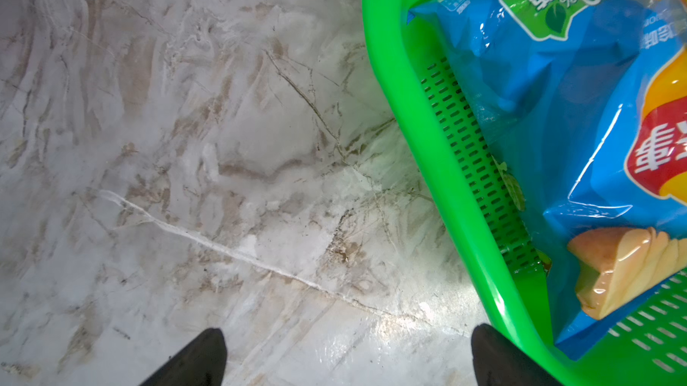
Q1. If the camera pans right, does the green basket at <648, 367> leave the frame later or earlier than whatever is at the centre right now?
A1. later

Q2. Suppose the image is cut down the middle and the two halves trade places. Would the part of the blue chip bag at <570, 40> then sit in the right-hand half?
A2. no

Q3. Measuring sideways from the blue chip bag at <570, 40>, which edge of the frame, right or left, could a ruler reach only in the longest distance?
A3. left

